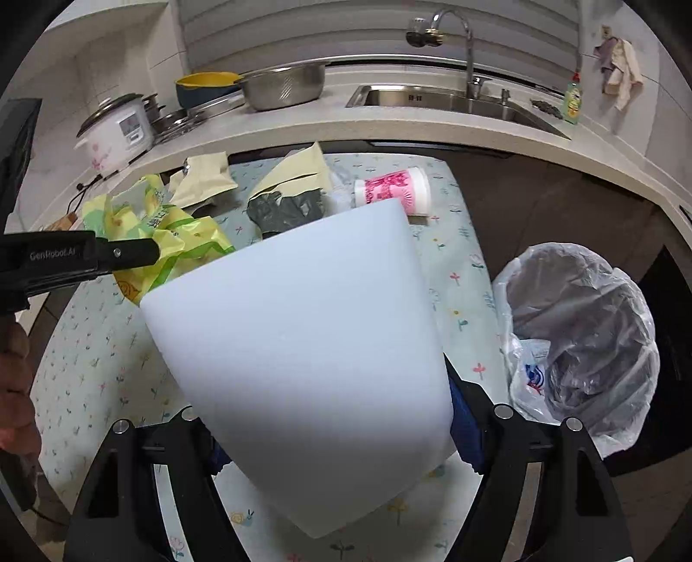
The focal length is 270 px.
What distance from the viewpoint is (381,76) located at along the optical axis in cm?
73.4

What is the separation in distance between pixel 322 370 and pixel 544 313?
1.321 feet

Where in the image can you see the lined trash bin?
(580, 341)

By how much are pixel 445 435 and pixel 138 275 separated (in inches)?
7.69

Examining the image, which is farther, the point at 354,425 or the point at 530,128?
the point at 530,128

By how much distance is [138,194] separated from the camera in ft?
0.545

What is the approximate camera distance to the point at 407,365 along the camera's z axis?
0.080 m

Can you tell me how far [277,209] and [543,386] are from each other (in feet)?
1.622

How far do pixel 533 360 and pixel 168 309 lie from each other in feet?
1.562

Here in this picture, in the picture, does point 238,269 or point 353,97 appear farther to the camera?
point 353,97

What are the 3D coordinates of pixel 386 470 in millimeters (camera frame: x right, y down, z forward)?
(15, 69, 85)

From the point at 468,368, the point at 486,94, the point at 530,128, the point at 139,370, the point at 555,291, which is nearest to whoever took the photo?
the point at 468,368

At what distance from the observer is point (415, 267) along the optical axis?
0.080 m

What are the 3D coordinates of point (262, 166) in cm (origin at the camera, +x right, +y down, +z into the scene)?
(-17.0, -24.6, 47.3)

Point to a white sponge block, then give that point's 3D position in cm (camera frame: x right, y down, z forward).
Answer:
(302,359), at (-1.2, 1.8, 6.8)

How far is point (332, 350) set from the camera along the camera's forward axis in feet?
0.233

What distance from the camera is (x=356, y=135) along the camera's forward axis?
0.439 metres

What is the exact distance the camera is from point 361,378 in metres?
0.075

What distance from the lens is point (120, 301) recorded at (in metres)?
0.277
